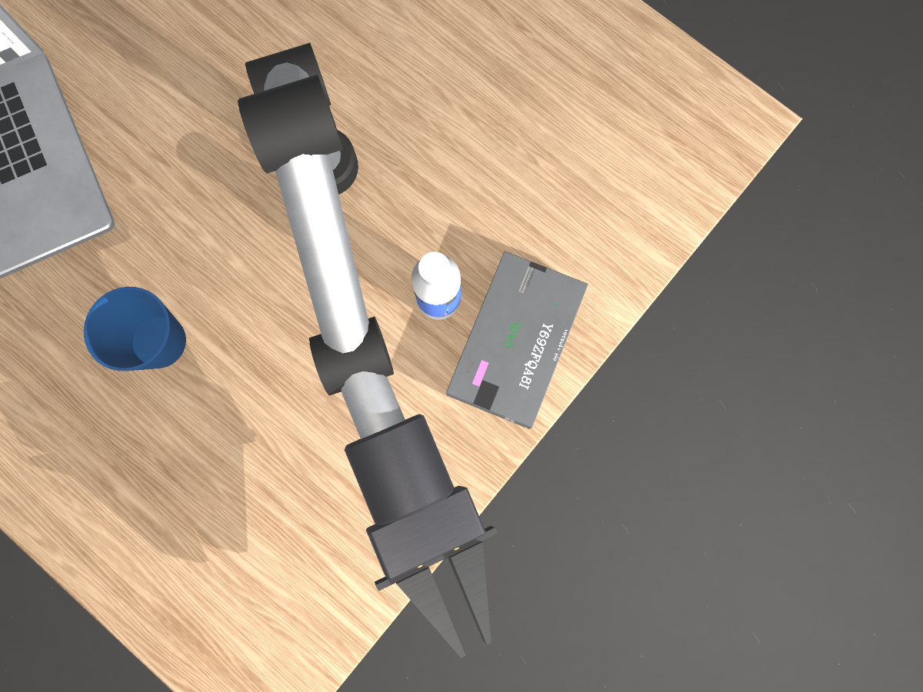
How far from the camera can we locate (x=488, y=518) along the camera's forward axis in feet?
4.711

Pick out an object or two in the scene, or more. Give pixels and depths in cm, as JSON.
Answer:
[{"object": "cup", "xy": [133, 331], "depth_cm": 80.1}, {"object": "bottle", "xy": [437, 285], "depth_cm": 69.5}]

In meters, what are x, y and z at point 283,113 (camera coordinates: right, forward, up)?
(-0.123, 0.504, 0.160)

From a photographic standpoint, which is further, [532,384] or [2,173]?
[2,173]

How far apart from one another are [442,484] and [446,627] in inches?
4.74

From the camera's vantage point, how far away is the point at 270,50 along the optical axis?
862mm

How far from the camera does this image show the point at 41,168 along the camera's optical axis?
0.826 metres

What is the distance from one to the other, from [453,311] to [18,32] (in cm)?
57.4

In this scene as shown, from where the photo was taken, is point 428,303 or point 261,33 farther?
point 261,33

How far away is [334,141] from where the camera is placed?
0.523 m

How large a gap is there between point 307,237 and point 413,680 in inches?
43.20

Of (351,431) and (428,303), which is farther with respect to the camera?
(351,431)

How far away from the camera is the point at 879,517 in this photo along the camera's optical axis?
1.435 m

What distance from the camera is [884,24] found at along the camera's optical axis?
160.5 cm

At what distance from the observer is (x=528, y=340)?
0.768m

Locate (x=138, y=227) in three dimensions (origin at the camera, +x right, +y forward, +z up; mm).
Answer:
(-366, 827, 133)

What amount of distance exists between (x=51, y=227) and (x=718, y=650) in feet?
4.332

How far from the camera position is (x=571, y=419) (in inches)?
57.75
